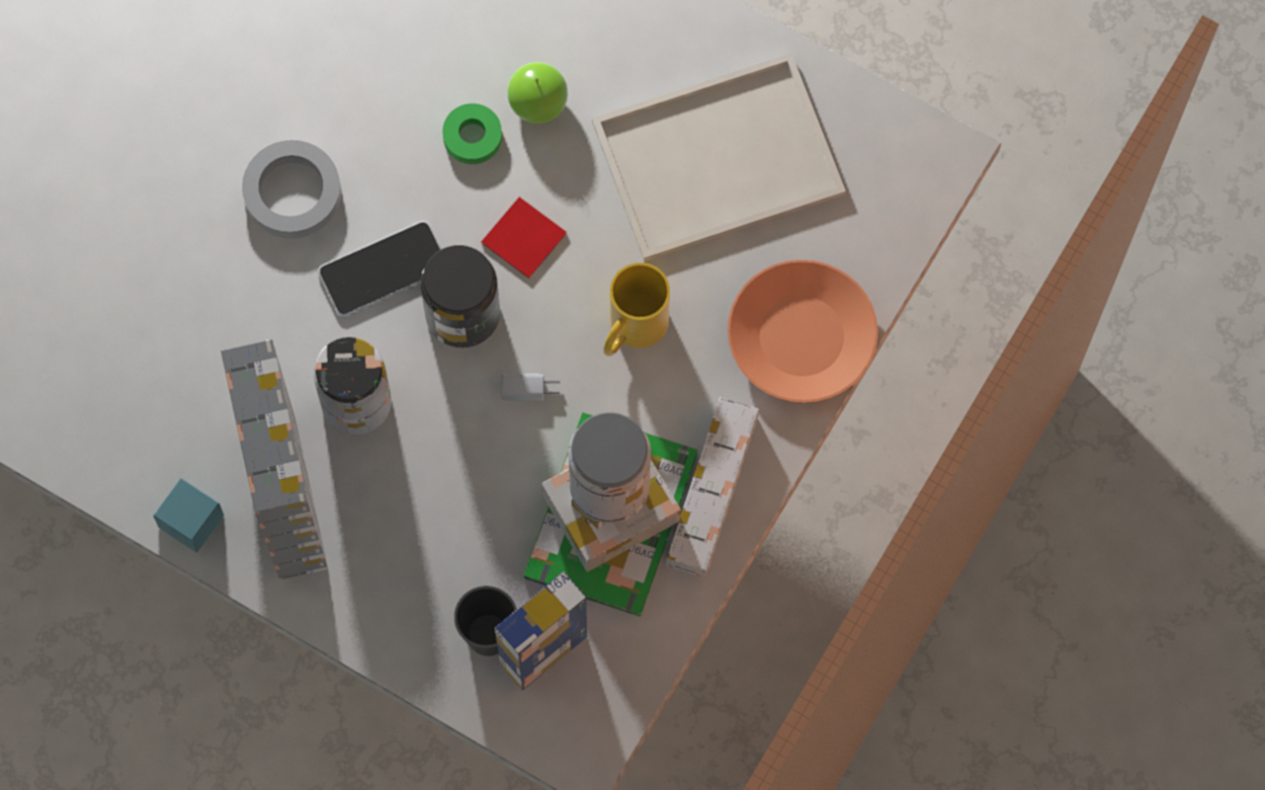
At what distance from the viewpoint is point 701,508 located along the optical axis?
13.385ft

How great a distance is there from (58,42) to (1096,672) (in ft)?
5.114

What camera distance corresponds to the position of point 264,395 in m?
3.851

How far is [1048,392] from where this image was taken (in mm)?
4380

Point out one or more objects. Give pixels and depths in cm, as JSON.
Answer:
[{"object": "box", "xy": [542, 631], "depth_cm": 388.4}]

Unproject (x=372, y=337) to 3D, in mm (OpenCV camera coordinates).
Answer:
(-301, -67, 4176)

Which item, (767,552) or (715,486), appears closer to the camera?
(715,486)

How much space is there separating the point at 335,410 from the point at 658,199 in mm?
471

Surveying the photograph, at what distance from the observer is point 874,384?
481.0 centimetres

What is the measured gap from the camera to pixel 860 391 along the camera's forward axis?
4808 mm

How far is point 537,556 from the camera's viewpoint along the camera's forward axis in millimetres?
4083

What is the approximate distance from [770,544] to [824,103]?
72.5cm

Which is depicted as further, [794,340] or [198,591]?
[198,591]

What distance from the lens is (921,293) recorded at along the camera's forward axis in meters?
4.849

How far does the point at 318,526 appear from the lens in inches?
160.80

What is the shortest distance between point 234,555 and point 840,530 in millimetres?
976

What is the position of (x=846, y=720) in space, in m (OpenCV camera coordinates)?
(0.242, 0.368, 4.076)
